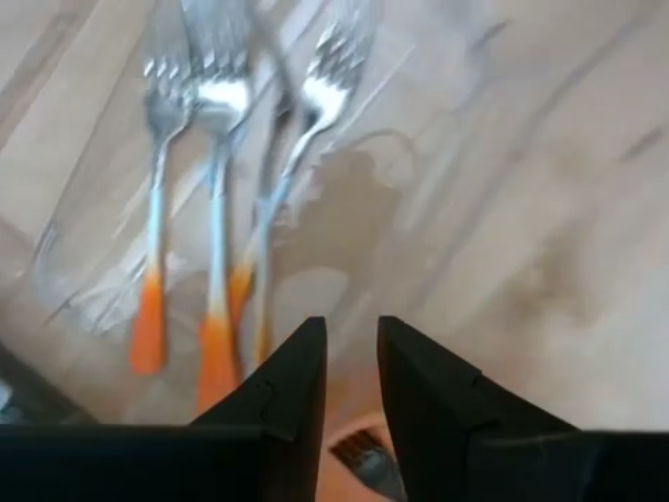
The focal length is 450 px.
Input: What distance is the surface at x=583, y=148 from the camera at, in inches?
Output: 8.4
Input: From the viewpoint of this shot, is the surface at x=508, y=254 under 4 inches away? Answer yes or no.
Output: No.
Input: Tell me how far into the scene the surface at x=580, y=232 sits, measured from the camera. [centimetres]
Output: 21.9
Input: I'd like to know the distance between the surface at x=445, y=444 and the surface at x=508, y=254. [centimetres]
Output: 17.0
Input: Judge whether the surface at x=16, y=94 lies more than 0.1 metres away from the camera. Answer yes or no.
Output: Yes.
